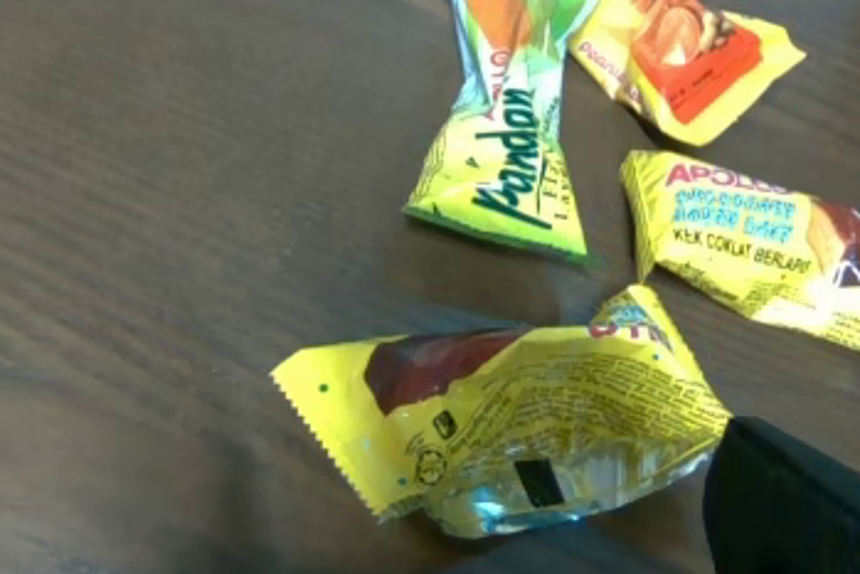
What's the spacing between the jaw tips and the yellow snack packet at [508, 429]? Use millimeters.
approx. 98 mm

